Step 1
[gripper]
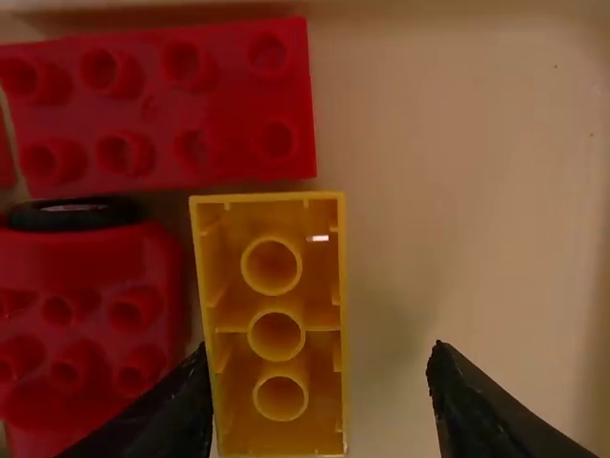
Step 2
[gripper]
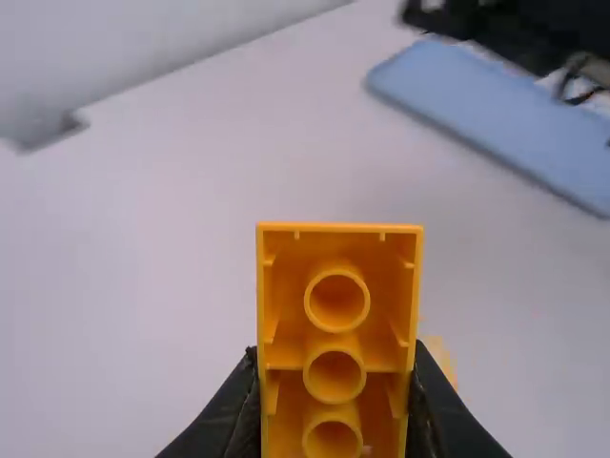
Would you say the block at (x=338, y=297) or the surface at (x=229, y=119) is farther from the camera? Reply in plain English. The surface at (x=229, y=119) is the more distant one.
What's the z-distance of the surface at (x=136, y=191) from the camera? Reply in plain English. About 33.5 cm from the camera.
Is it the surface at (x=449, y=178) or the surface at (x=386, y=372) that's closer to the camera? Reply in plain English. That would be the surface at (x=386, y=372).
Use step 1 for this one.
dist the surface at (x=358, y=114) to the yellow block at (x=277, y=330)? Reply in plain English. Close to 5.6 cm.
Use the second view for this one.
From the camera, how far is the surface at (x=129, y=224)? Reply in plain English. Roughly 31.1 cm.
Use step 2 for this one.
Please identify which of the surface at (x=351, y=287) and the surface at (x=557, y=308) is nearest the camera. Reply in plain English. Should be the surface at (x=351, y=287).
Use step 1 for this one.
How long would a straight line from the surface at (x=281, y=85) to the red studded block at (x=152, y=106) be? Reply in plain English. Close to 2.7 cm.
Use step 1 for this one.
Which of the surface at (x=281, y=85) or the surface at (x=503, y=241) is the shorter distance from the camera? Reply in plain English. The surface at (x=281, y=85) is closer to the camera.
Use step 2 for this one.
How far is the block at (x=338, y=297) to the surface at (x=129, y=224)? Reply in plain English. Somewhere around 27.9 cm.
